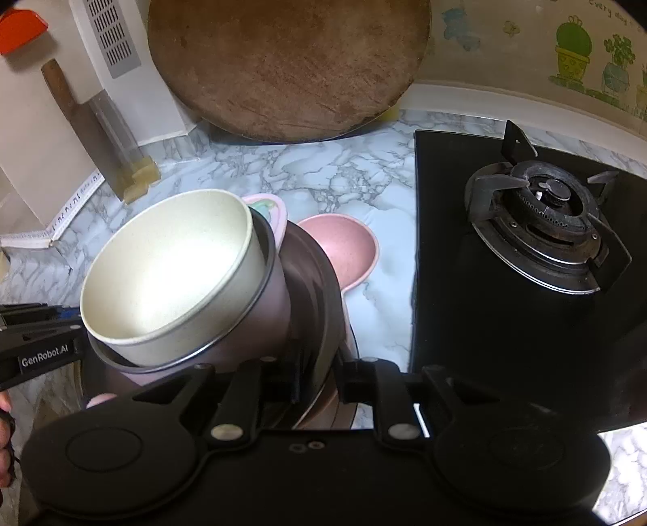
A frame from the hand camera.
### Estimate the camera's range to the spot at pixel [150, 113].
roughly 40.7cm

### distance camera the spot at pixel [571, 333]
roughly 18.6cm

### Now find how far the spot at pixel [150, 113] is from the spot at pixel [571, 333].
roughly 64.5cm

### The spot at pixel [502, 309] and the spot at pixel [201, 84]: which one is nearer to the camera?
the spot at pixel [502, 309]

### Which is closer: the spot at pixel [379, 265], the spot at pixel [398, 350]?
the spot at pixel [398, 350]

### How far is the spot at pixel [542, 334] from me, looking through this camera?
roughly 19.5cm

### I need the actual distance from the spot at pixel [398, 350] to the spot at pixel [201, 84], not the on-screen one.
roughly 43.0cm

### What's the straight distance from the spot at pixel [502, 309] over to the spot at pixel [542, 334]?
roughly 4.3cm

